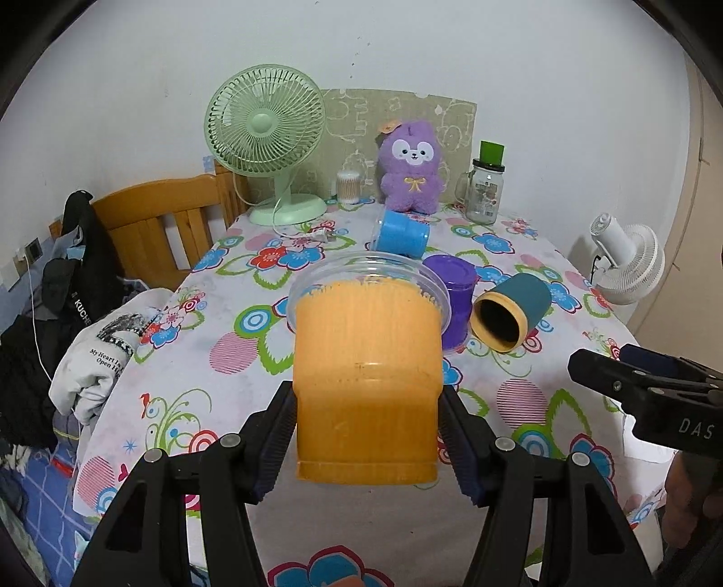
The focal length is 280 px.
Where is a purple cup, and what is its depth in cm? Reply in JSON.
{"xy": [457, 274], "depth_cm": 23.9}
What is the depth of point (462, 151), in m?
0.576
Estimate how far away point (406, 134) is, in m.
0.520
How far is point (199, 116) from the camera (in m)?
0.471
